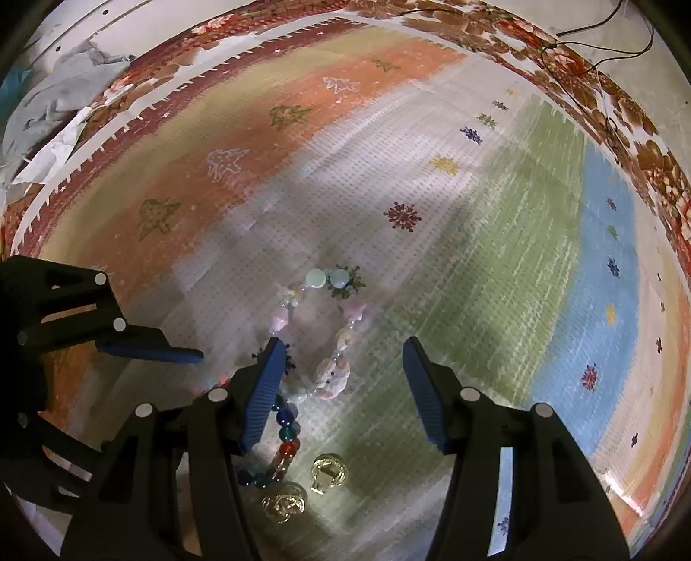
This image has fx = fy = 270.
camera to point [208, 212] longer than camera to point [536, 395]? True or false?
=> True.
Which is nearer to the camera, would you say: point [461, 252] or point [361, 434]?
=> point [361, 434]
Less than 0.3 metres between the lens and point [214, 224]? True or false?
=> True.
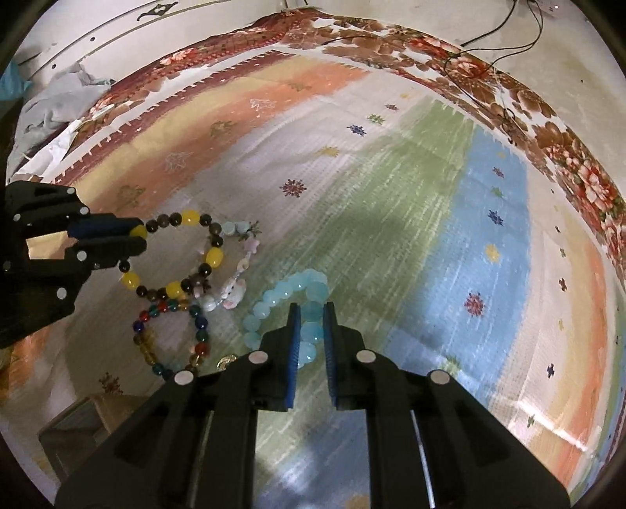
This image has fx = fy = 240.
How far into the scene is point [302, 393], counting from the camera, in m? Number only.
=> 0.134
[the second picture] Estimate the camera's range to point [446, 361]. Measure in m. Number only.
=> 0.143
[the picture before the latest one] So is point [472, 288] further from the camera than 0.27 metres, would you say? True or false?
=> False.
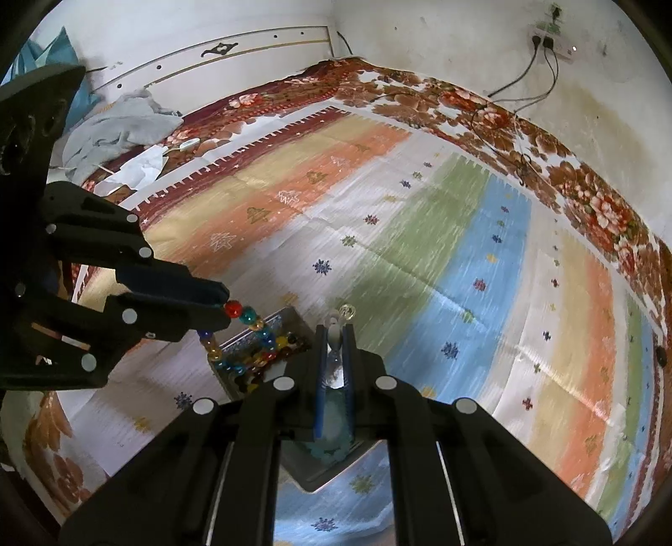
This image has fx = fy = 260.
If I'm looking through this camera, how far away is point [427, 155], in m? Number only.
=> 0.513
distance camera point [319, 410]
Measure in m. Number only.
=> 0.072
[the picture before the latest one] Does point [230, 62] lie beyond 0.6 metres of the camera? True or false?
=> False.
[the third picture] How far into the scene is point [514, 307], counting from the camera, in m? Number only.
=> 0.306
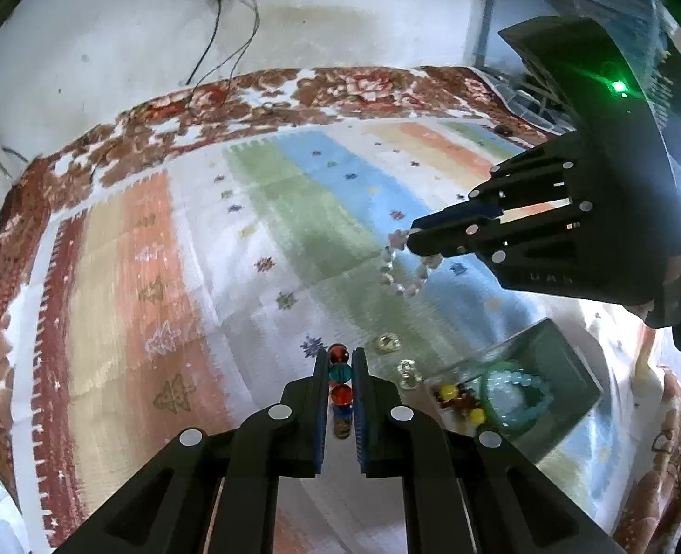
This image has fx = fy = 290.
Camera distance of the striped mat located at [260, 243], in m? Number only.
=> 0.330
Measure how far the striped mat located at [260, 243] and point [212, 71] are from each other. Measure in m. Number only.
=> 0.816
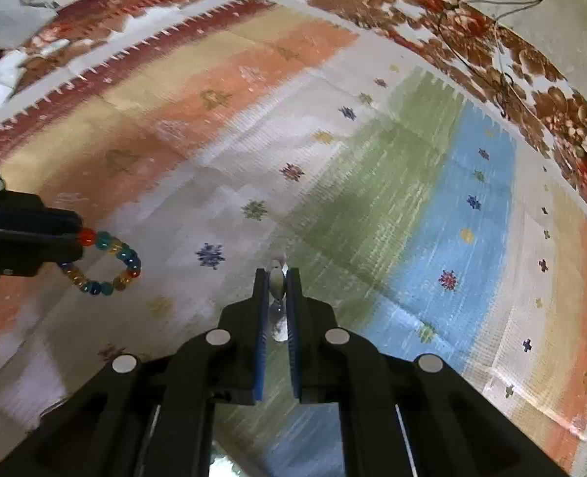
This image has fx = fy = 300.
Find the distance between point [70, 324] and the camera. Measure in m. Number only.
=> 0.184
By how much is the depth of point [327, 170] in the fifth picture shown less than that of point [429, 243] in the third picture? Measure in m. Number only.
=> 0.066
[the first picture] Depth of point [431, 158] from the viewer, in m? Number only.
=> 0.179
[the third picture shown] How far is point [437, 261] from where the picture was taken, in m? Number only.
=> 0.346
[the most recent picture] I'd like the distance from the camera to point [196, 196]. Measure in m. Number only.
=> 0.260
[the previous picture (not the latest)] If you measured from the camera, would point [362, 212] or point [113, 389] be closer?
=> point [113, 389]
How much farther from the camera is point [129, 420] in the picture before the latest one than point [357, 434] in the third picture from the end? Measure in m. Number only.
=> 0.106
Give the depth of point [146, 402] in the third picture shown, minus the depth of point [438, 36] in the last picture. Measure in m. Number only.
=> -0.316
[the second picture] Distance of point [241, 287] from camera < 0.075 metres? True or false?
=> False.
